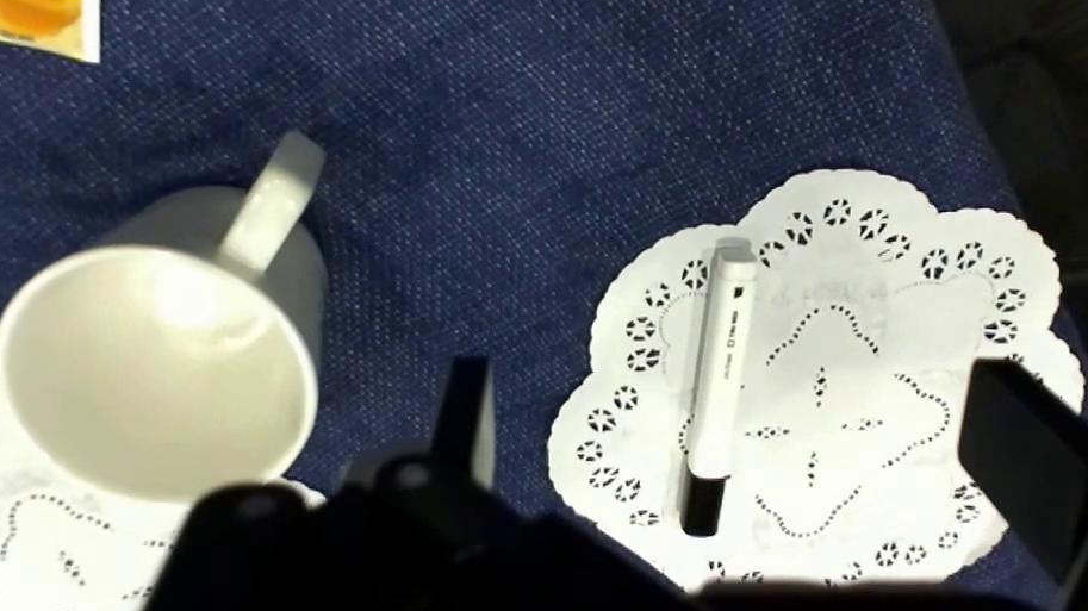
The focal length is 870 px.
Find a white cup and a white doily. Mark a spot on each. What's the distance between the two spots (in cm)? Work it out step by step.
White cup: at (159, 331), depth ≈ 34.0 cm
White doily: at (906, 290), depth ≈ 37.8 cm
Offset in the image plane ≈ 30.6 cm
Depth offset = 37.8 - 34.0 = 3.8 cm
Distance = √(offset in the image plane² + depth offset²) = √(30.6² + 3.8²) = 30.8 cm
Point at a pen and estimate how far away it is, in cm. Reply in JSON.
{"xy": [731, 272], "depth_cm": 34.8}
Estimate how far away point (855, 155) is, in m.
0.35
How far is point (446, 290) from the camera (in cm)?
35.7
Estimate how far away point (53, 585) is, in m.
0.40
